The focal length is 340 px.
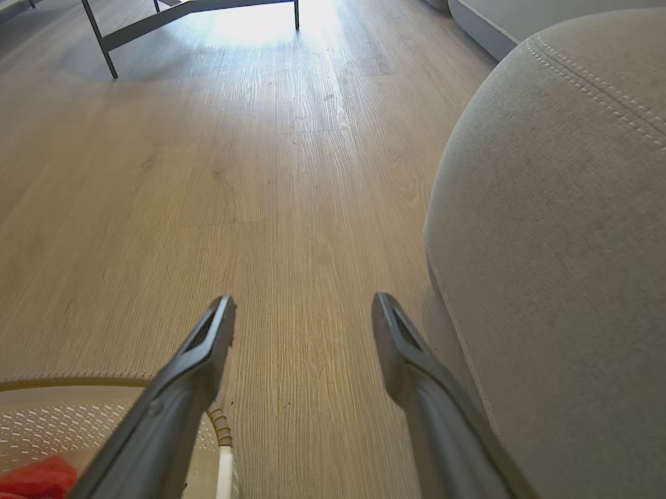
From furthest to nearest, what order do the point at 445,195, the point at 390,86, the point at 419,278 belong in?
the point at 390,86 > the point at 419,278 > the point at 445,195

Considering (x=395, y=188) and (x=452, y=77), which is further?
(x=452, y=77)

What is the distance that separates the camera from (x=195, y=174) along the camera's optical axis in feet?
2.306

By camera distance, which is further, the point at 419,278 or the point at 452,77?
the point at 452,77

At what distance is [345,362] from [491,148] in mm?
294

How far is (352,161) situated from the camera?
2.356 feet

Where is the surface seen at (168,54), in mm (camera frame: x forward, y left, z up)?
(1151, 585, 697)

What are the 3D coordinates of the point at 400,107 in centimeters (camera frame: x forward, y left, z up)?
(86.4, -16.6, 35.2)

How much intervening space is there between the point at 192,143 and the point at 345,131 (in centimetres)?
36.0

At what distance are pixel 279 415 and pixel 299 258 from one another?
235 millimetres

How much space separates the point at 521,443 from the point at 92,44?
179.6 cm

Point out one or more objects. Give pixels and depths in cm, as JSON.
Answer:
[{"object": "seat", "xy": [606, 229], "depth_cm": 18.2}, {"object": "wooden floor", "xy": [134, 208], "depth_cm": 63.3}]

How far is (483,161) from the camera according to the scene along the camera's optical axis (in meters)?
0.282

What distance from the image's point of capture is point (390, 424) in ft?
1.280

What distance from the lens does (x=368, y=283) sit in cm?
51.7

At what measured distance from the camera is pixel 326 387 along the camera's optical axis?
416 millimetres

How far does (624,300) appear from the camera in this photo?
171mm

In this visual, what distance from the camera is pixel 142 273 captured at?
52.9 centimetres
